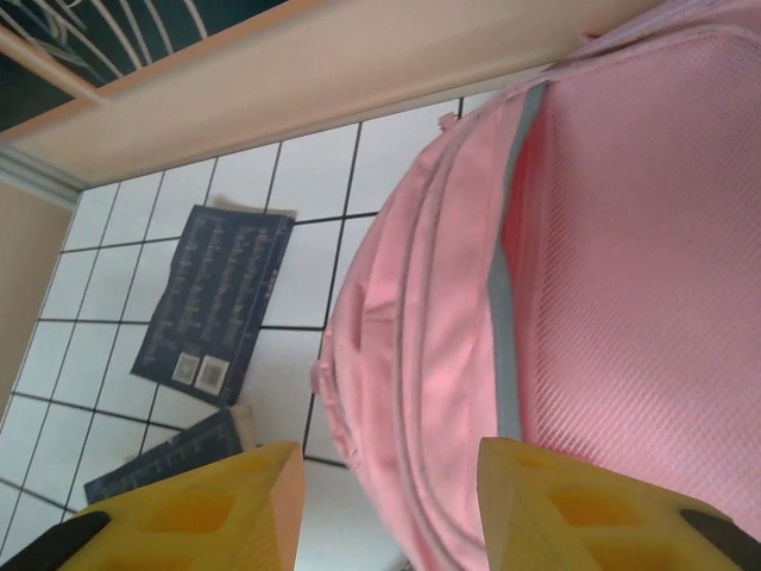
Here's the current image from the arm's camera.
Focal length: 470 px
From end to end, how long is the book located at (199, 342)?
7.2 in.
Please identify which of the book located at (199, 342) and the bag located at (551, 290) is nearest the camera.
The bag.
